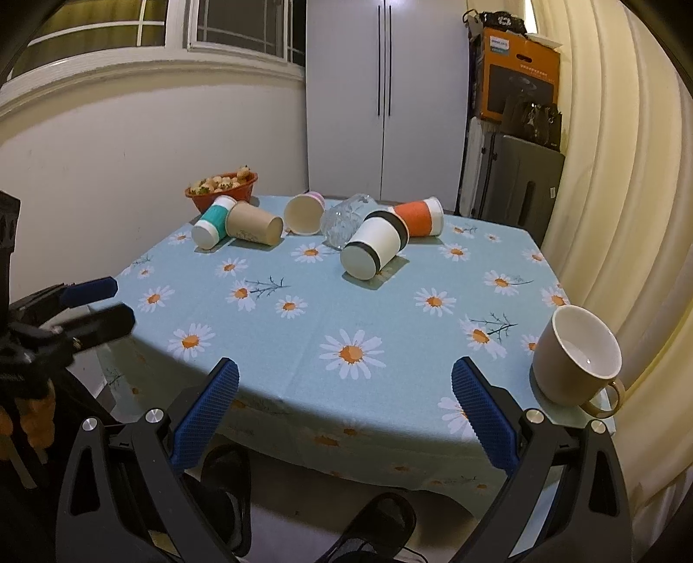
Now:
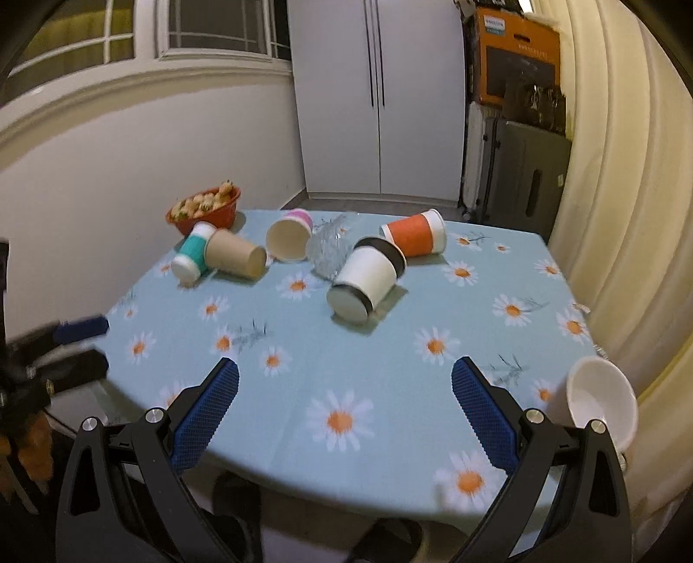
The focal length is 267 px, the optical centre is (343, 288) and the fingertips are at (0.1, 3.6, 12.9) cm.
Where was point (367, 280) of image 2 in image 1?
[376, 243]
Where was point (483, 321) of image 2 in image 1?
[475, 288]
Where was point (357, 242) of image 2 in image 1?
[367, 215]
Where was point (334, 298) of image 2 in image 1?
[347, 255]
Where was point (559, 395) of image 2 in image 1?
[544, 343]
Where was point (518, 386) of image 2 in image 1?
[508, 337]
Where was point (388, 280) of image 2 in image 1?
[394, 247]
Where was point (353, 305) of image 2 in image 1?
[362, 265]
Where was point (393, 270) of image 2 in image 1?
[399, 238]
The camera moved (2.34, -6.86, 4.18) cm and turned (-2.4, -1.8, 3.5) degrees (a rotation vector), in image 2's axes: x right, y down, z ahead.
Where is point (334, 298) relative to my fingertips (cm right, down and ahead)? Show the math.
Same point in image 1: (347, 255)
Lens distortion: small
Without the rotation = (347, 255) rotated by (2.4, 1.8, -3.5) degrees = (353, 243)
Shift in y = 243 - 298 = -55 px
Pixels from centre = 243 - 288 = -45 px
Depth = (focal length * move down - pixels from centre * move ahead) / shift = (267 * (-6.86) - (-45) * 4.18) / (-55) = (-1831.62 - (-188.1)) / (-55) = -1643.52 / (-55) = 29.9 cm
Right of the camera = (x - centre x) * depth / focal length = (334 - 343) * 29.9 / 267 = -1.0 cm
Down from the camera = (y - centre y) * depth / focal length = (298 - 288) * 29.9 / 267 = 1.1 cm
From the fingertips = (right, down, depth) - fingertips = (-1.0, 1.1, 29.9) - (0.1, 3.6, 12.9) = (-1.1, -2.5, 17.0) cm
Between the fingers? no
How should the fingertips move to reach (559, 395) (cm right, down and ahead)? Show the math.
Same point in image 1: (544, 343)
Lens distortion: too large to triangulate
Estimated depth ~ 15.7 cm
Right of the camera ~ 18.5 cm
Down from the camera ~ 9.2 cm
From the fingertips = (right, down, depth) - fingertips = (18.5, 9.2, 15.7) - (0.1, 3.6, 12.9) = (18.4, 5.6, 2.8) cm
Between the fingers? no
